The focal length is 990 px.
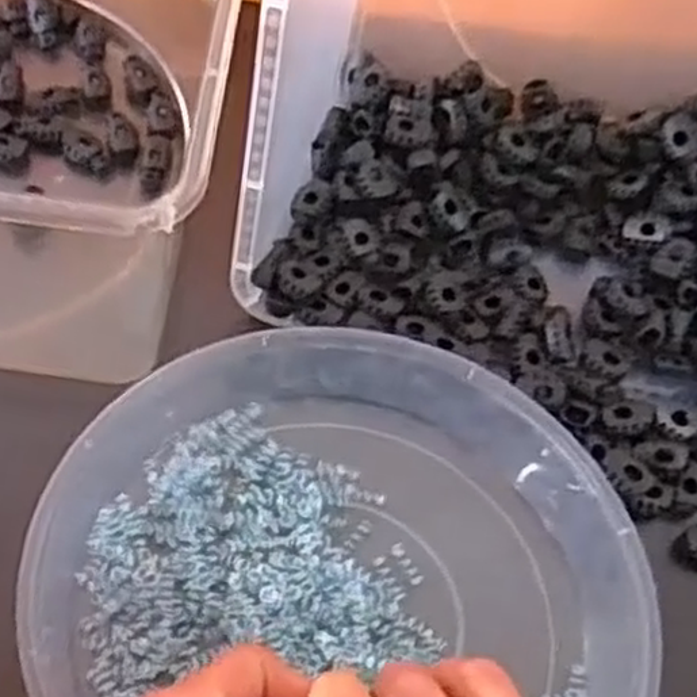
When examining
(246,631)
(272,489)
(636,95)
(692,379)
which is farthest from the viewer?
(636,95)

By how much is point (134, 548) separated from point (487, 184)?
0.844 feet

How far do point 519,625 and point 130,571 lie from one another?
0.164 metres

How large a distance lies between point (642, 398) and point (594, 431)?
0.026m

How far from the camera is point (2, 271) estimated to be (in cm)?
49.5

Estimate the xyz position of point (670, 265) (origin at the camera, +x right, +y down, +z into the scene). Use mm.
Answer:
(152, -37, 510)

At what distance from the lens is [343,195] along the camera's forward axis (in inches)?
19.51

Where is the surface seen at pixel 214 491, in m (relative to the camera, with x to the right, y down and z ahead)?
(-0.057, 0.061, 0.412)

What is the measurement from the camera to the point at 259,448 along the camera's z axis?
43.0cm

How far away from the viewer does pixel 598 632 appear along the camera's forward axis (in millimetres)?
399

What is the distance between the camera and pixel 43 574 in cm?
36.1

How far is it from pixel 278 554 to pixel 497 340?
147 mm

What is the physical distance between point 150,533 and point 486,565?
0.145 meters

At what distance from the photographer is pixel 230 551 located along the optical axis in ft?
1.306

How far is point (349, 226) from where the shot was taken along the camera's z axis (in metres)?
0.489

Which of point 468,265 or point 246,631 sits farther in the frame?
point 468,265

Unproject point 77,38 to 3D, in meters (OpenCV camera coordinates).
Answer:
(-0.152, -0.171, 0.562)

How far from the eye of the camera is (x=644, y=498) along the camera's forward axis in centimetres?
44.0

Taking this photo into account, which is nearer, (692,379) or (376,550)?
(376,550)

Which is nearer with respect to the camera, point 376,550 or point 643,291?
point 376,550

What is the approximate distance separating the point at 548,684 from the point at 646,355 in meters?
0.163

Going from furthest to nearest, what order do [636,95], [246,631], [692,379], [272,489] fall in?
[636,95] → [692,379] → [272,489] → [246,631]

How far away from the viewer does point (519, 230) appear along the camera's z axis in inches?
20.60
